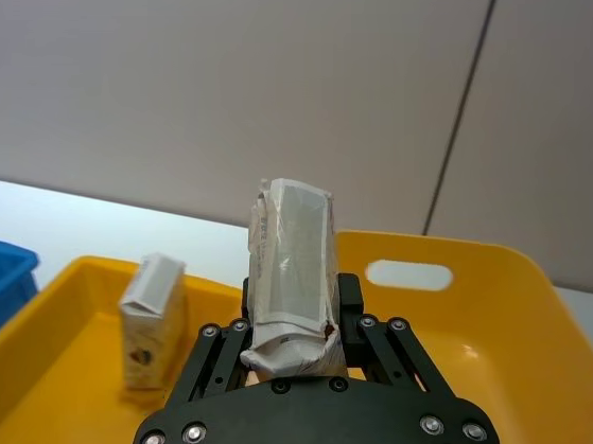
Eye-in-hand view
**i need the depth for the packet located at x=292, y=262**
approximately 0.124 meters

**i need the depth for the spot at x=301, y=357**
approximately 0.120 meters

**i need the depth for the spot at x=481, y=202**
approximately 0.477 meters

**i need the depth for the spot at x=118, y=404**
approximately 0.342 meters

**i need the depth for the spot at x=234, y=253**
approximately 0.525 meters

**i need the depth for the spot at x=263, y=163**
approximately 0.517 meters

